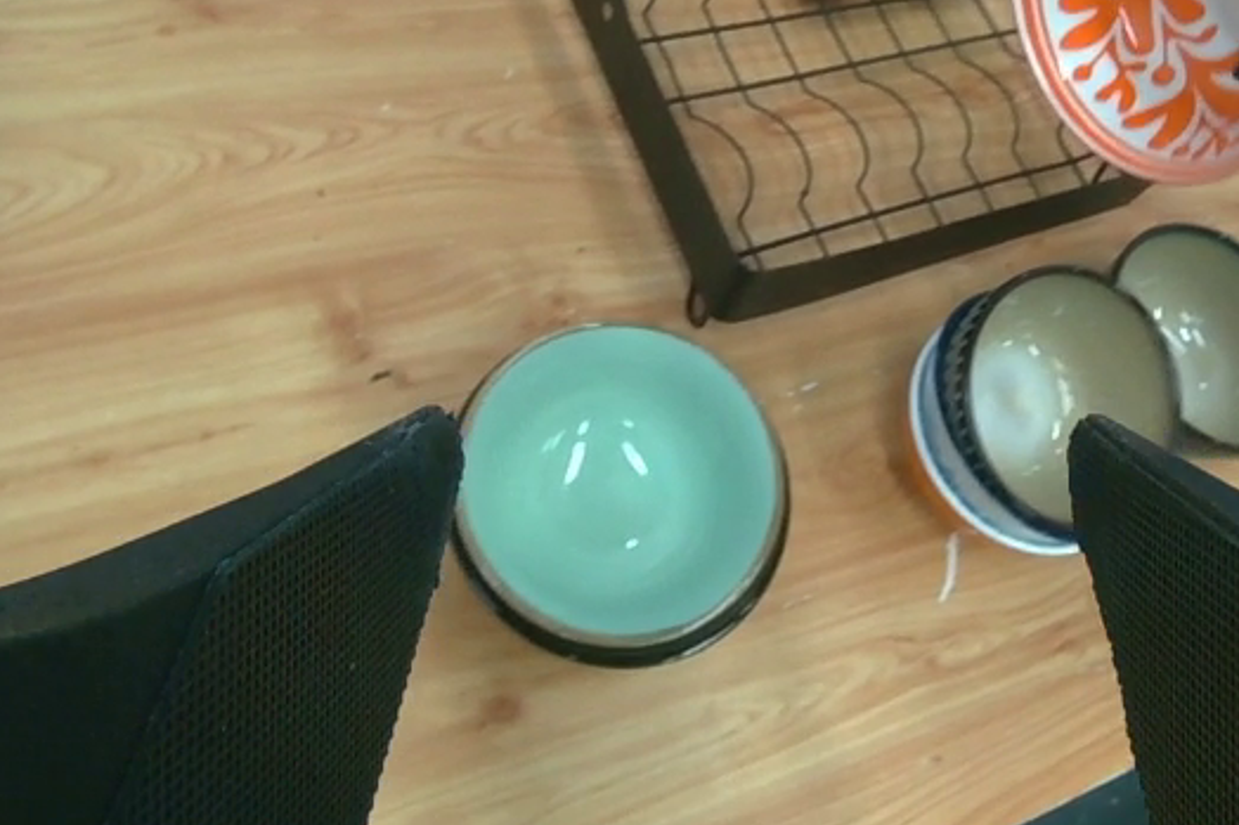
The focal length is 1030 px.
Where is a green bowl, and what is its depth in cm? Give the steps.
Position in the image: (625, 478)
Edge pixels: (620, 327), (620, 665)
Size in the image = 665 − 327 = 338 px
Real size ≈ 12.4 cm
Depth = focal length × real size ÷ size in the image = 1030 × 12.4 ÷ 338 = 37.8 cm
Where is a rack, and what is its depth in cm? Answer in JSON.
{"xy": [854, 145], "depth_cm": 55.4}
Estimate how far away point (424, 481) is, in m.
0.13
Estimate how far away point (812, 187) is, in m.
0.54
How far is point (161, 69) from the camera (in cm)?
46.0
